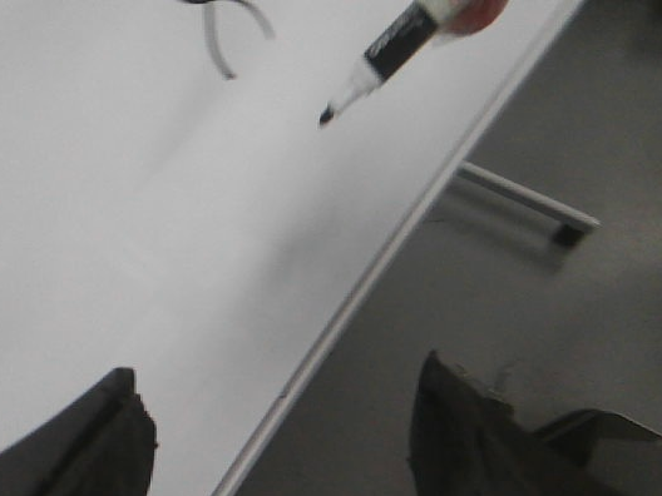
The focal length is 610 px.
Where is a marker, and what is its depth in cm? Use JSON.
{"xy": [381, 62], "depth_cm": 25.0}
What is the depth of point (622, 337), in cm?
115.2
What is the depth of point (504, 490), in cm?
8.1
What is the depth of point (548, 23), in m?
0.569
